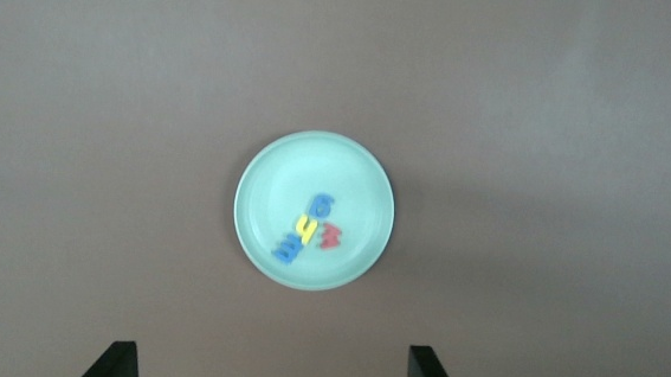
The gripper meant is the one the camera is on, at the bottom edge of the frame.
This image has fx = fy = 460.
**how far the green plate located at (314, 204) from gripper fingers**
429 mm

